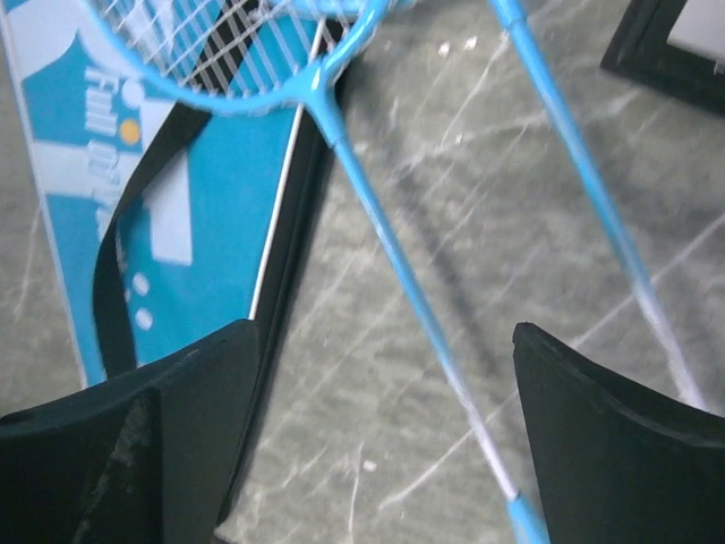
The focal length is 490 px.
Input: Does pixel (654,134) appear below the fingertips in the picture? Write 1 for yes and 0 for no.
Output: 0
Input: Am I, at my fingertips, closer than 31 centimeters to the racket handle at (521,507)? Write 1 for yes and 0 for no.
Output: 1
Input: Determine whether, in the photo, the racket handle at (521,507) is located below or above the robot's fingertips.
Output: below
